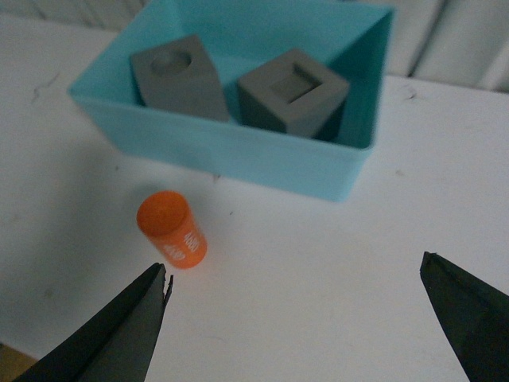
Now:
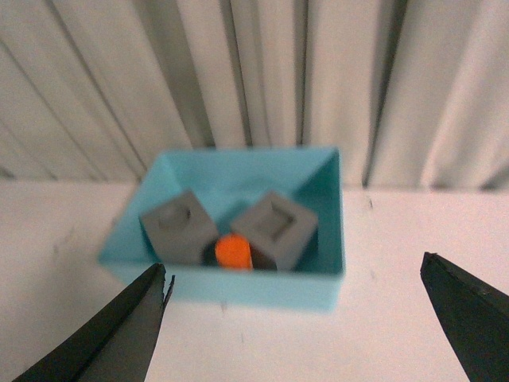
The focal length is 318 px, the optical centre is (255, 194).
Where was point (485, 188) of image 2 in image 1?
out of view
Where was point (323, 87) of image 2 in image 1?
out of view
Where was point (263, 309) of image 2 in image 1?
[262, 187]
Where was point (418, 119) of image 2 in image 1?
out of view
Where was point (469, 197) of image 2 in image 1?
out of view
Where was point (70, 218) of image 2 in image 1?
[56, 62]
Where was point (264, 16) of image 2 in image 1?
out of view
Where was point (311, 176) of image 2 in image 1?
[349, 48]
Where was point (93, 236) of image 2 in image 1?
hidden
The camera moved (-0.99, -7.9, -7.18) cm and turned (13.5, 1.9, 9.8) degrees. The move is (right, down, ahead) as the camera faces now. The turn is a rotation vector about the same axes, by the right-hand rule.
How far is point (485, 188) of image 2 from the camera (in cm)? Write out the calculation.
In image 1: out of view, so can't triangulate
Estimated depth ≈ 51.9 cm
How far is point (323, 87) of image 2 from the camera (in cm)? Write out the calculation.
In image 1: out of view, so can't triangulate
Estimated depth ≈ 42.7 cm
